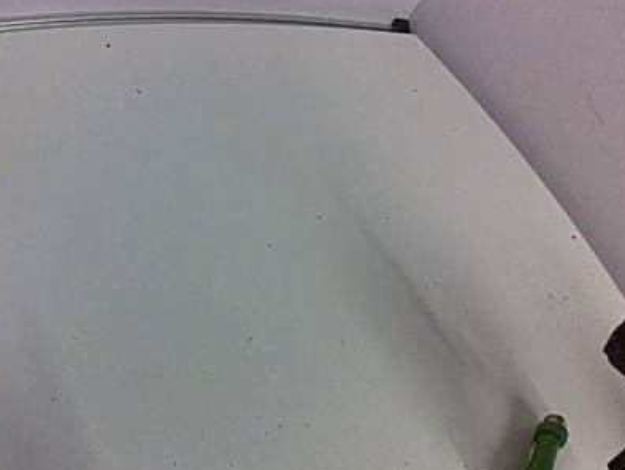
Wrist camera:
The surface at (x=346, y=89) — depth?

I'd say 56.2 cm.

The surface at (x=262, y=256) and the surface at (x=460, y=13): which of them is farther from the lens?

Probably the surface at (x=460, y=13).

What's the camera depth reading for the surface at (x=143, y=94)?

Its depth is about 41.9 cm.

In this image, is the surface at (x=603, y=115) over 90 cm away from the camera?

no

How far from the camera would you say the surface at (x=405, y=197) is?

Roughly 49.0 cm.

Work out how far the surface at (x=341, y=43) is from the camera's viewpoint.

Close to 62.6 cm.

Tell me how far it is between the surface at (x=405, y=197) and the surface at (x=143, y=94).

Approximately 24.7 cm.

